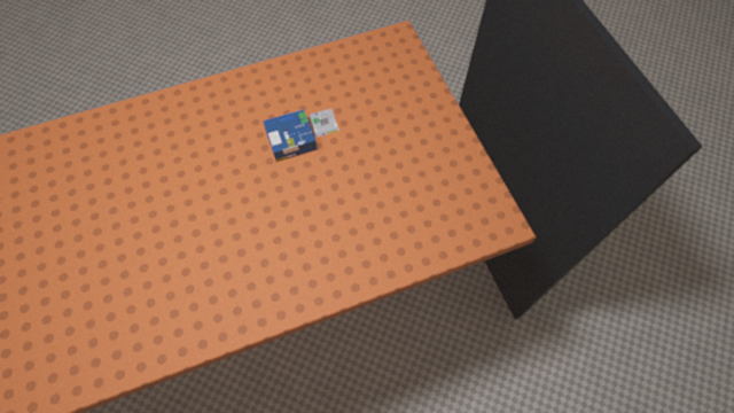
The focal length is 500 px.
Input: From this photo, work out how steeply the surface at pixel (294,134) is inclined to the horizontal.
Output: About 0 deg.
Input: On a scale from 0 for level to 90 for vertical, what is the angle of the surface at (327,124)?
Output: About 14 deg.
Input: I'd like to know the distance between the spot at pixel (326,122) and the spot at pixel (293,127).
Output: About 8.0 cm.
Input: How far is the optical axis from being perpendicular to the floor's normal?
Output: About 63 deg.
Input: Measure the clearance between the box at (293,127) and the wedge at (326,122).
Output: About 0.9 cm.
